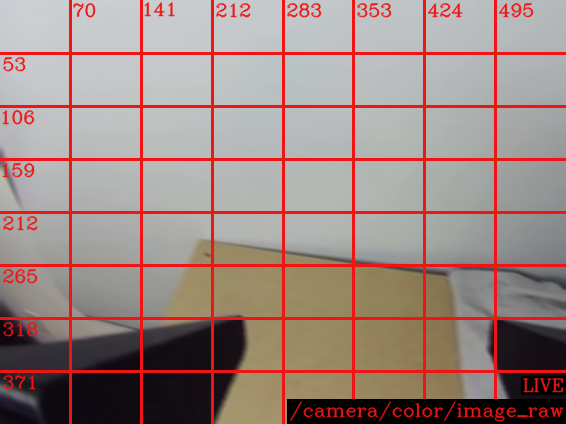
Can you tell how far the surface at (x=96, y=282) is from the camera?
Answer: 31.5 inches
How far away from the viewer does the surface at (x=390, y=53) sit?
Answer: 14.9 inches
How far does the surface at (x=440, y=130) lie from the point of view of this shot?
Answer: 16.7 inches
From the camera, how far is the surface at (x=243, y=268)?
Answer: 22.8 inches
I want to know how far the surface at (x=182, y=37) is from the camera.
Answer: 16.3 inches
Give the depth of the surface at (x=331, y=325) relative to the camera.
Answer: 20.0 inches
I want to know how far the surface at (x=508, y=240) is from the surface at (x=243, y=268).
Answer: 14.4 inches
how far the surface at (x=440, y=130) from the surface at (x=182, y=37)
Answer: 11.7 inches
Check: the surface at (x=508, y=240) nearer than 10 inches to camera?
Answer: No
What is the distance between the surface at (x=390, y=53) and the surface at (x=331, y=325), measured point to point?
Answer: 12.8 inches
